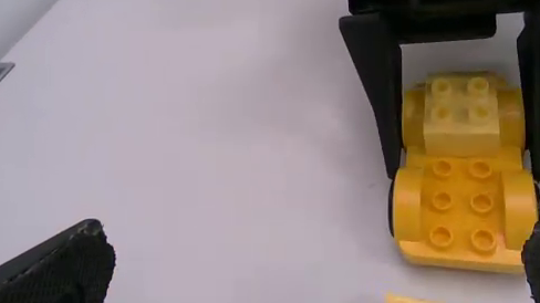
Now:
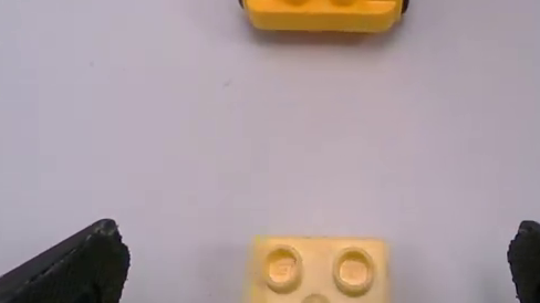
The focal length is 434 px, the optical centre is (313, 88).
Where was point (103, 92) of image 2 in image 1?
[291, 183]
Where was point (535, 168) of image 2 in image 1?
out of view
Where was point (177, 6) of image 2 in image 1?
[339, 123]
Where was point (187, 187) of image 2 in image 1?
[343, 255]
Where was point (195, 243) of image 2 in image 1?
[347, 293]
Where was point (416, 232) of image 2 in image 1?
out of view
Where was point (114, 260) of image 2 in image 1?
on the gripper
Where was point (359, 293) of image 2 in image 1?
out of view
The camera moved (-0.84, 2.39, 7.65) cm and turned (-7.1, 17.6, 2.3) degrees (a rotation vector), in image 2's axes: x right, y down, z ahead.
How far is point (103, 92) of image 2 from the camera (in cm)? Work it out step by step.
In image 1: (291, 183)
Lens distortion: small
Corrected for the turn = (291, 183) rotated by (7.1, -17.6, -2.3) degrees = (156, 135)
Disparity in x = 156 − 103 = 53 px
Pixels from centre = 156 − 313 = -157 px
Depth = (focal length × move right − pixels from centre × move ahead) / disparity = (434 × (-0.84) − (-157) × 7.65) / 53 = (-364.56 − (-1201.05)) / 53 = 836.49 / 53 = 15.8 cm
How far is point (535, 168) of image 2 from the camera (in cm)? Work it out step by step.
In image 1: out of view, so can't triangulate
Depth by eye ≈ 13.1 cm
